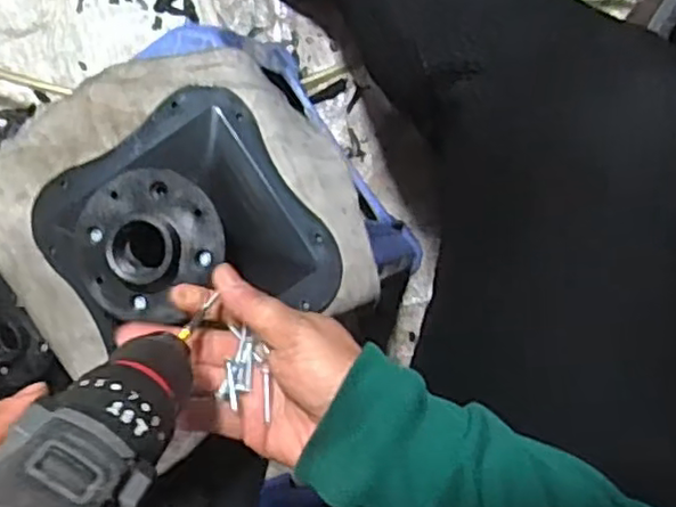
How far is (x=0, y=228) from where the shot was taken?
0.55m

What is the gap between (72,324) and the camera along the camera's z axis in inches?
21.64

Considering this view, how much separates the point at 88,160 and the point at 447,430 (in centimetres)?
34.2

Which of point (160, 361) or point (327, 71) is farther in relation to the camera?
point (327, 71)

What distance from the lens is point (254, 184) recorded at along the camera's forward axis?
52.1cm

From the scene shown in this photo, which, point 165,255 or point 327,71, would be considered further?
point 327,71

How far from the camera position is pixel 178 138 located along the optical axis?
0.52 m

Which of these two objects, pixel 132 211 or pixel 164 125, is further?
pixel 164 125

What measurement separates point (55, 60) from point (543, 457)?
27.09 inches

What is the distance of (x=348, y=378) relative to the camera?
0.36m

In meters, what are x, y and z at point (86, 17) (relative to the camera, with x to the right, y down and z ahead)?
(-0.279, -0.262, 0.795)

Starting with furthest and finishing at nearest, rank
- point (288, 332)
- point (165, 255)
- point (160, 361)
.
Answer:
point (165, 255)
point (288, 332)
point (160, 361)

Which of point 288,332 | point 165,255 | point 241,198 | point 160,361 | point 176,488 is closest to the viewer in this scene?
point 160,361

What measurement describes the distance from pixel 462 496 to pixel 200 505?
1.541ft

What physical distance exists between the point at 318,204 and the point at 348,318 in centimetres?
30.5

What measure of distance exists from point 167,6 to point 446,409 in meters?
0.60

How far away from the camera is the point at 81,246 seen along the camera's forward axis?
47.3 centimetres

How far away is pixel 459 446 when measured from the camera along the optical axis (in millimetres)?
348

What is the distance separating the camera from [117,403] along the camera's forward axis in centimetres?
27.8

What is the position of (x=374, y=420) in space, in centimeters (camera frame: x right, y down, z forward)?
(1.7, 8.1, 35.2)

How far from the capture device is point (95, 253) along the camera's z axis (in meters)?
0.47

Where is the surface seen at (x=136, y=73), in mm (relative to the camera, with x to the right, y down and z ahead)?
(-150, -134, 534)

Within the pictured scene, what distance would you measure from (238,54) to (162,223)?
5.94 inches
